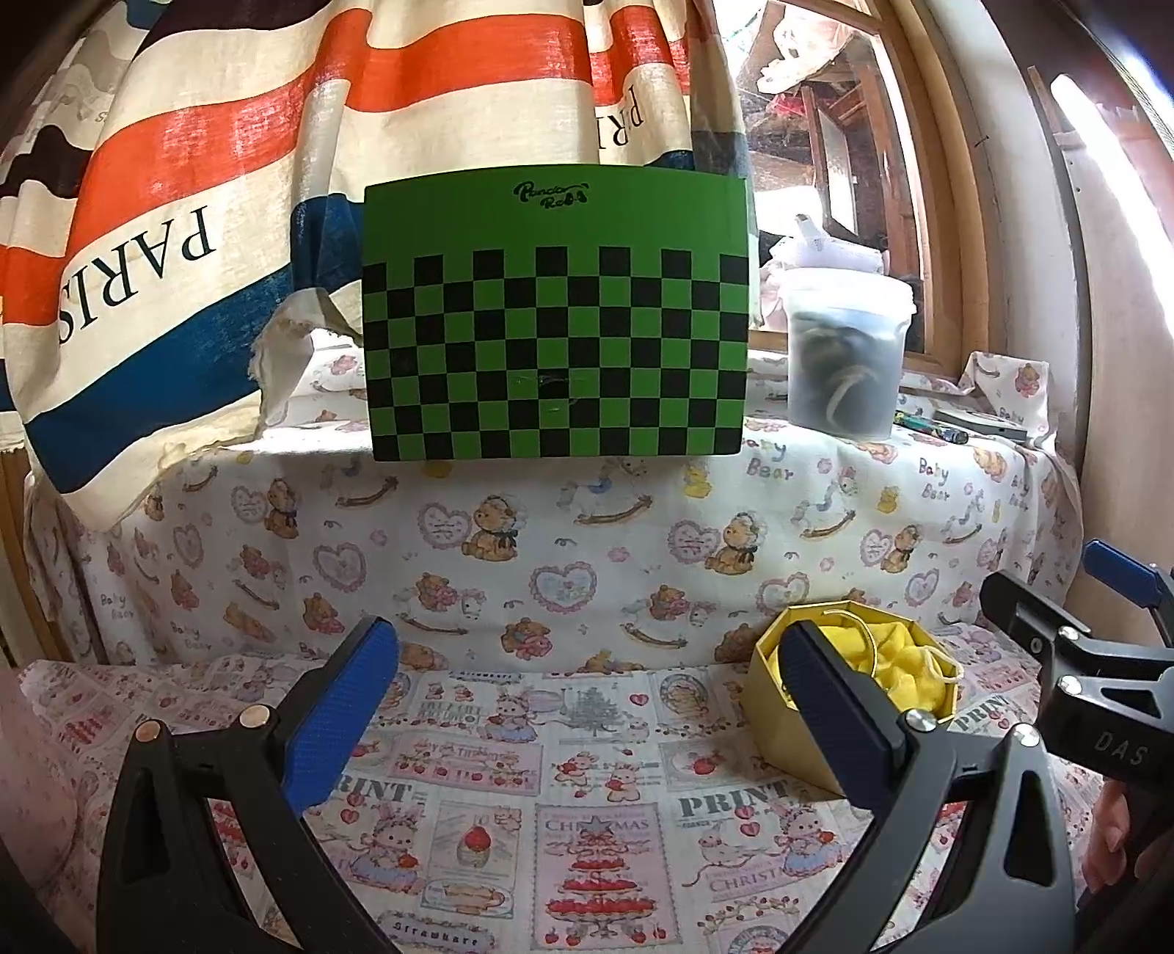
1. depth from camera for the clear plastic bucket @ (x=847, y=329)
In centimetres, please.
22.3 cm
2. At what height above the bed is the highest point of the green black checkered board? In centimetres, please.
26.0 cm
